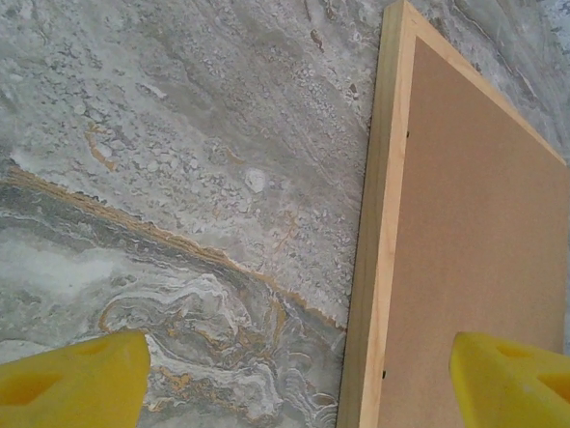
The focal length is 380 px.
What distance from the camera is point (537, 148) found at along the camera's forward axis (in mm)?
341

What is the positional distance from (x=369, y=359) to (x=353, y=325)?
0.73 inches

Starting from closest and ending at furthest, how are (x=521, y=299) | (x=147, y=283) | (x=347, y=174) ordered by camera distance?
(x=147, y=283), (x=347, y=174), (x=521, y=299)

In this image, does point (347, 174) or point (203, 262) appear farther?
point (347, 174)

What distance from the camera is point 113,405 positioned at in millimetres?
78

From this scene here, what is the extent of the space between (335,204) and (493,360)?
0.13m

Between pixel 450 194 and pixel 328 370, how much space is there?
136mm

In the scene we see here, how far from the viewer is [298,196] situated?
179 millimetres

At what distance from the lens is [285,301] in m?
0.17

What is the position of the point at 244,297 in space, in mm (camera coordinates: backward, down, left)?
(-159, 35, 17)

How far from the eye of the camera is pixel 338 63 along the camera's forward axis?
199 millimetres

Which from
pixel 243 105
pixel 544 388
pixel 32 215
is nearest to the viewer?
pixel 544 388

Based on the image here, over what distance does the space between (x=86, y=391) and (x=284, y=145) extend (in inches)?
5.05

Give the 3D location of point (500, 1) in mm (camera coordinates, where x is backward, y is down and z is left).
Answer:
(-347, -200, -203)

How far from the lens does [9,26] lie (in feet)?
0.36

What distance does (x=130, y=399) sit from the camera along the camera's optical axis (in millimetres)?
86

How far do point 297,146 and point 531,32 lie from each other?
1.259ft

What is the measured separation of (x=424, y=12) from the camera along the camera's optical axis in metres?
0.26

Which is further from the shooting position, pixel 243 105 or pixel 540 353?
pixel 243 105

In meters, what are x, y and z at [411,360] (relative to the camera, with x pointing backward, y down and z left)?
(-0.214, 0.084, -0.072)

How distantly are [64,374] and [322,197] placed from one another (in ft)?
0.46

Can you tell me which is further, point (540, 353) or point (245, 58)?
point (245, 58)

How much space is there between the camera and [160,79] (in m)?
0.14
